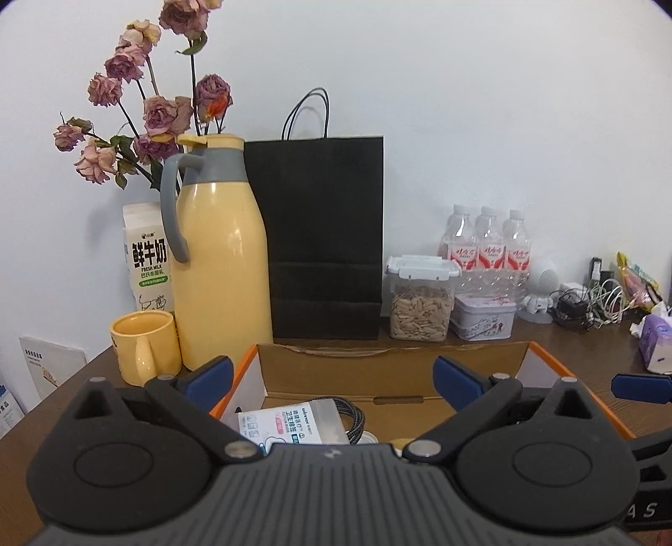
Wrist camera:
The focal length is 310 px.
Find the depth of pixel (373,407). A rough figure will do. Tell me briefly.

Seen from the camera, pixel (373,407) lies at a depth of 13 in.

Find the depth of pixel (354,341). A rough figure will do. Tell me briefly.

Seen from the camera, pixel (354,341) lies at a depth of 20 in.

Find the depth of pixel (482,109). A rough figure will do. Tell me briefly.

Seen from the camera, pixel (482,109) lies at a depth of 21 in.

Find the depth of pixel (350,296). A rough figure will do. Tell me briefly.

Seen from the camera, pixel (350,296) lies at a depth of 20 in.

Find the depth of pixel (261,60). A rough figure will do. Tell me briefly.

Seen from the camera, pixel (261,60) lies at a depth of 20 in.

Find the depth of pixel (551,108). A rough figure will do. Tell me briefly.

Seen from the camera, pixel (551,108) lies at a depth of 20 in.

